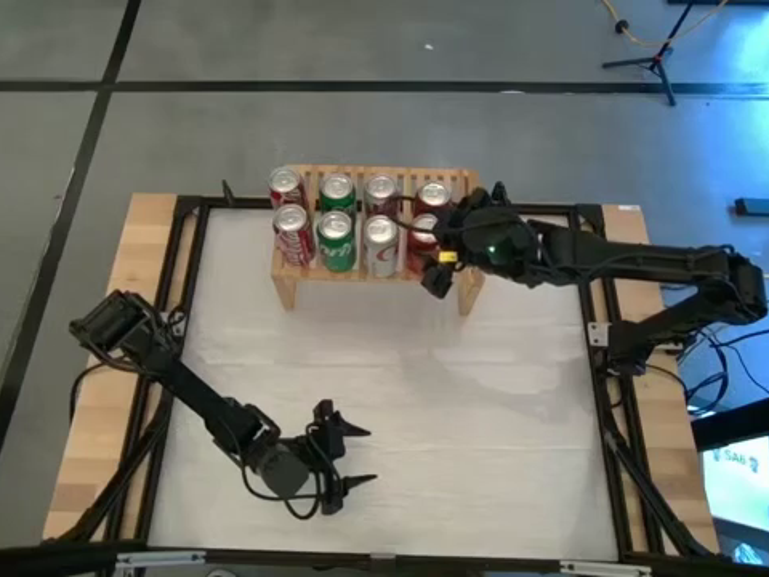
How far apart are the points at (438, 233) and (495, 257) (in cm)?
9.4
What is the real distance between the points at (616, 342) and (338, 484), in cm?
55.0
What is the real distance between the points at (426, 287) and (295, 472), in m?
0.331
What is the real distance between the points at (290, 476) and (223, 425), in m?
0.127
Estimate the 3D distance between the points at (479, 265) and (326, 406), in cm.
35.8
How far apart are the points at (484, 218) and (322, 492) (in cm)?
50.0
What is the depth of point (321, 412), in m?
0.875
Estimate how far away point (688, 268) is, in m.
0.651
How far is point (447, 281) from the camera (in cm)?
79.5
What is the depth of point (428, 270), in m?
0.779
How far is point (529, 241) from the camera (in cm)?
69.0
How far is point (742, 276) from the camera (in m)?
0.686
